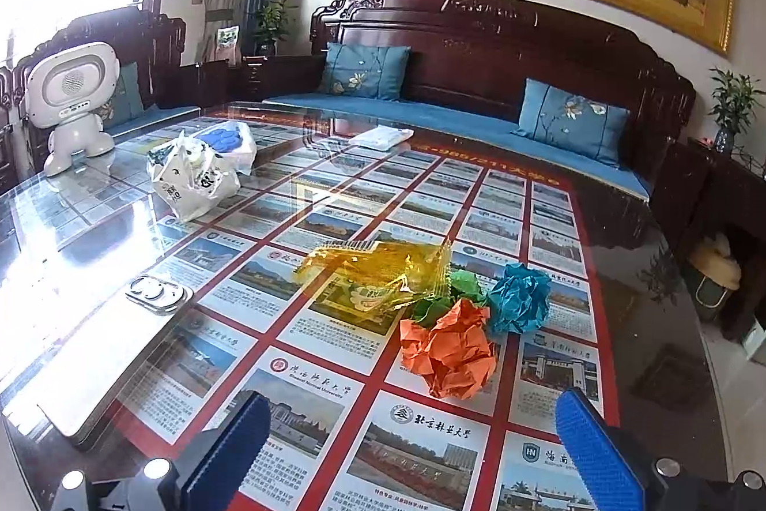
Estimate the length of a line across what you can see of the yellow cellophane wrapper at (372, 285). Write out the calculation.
Real size: about 6.0 cm
Endpoints: (372, 243), (372, 317)
Size in pixels = 317 - 243 = 74 px
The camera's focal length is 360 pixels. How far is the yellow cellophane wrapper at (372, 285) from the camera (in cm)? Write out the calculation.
Depth = focal length * real size / size in pixels = 360 * 6.0 / 74 = 29.2 cm
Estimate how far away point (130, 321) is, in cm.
20.2
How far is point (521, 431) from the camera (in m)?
0.203
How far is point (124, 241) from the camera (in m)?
0.298
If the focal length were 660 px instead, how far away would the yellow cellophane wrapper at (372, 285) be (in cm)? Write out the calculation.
Depth = focal length * real size / size in pixels = 660 * 6.0 / 74 = 53.5 cm
